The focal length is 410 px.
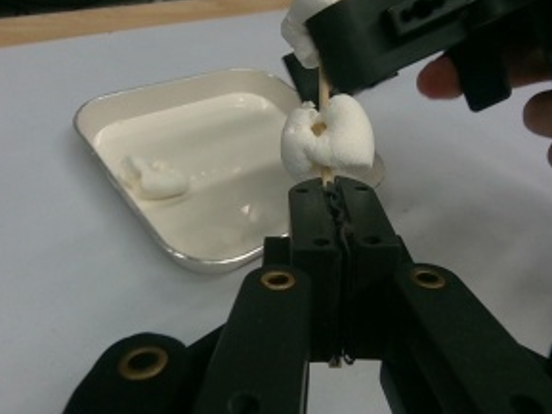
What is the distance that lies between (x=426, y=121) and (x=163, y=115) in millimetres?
214

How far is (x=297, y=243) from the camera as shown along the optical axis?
0.08 meters

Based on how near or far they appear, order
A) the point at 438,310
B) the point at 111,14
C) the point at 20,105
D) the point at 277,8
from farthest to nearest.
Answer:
the point at 277,8
the point at 111,14
the point at 20,105
the point at 438,310

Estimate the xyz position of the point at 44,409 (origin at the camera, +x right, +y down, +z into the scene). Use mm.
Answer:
(-83, 73, 150)

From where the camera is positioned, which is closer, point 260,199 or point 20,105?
point 260,199

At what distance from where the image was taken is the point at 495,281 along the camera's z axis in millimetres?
232

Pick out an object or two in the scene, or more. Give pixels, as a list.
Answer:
- skewer (323, 90)

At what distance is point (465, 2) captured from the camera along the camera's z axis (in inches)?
4.26

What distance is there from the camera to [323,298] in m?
0.08

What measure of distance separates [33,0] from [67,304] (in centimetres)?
187.1

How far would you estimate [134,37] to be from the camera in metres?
0.36

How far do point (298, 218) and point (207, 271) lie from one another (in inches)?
4.53

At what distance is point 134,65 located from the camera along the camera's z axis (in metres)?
0.33

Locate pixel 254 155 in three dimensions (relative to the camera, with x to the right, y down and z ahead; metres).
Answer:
(-0.013, -0.034, 0.270)

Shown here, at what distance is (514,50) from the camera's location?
0.505ft

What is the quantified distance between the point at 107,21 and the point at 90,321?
341 millimetres

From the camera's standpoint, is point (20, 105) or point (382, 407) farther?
point (20, 105)

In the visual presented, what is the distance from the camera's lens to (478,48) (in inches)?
6.00
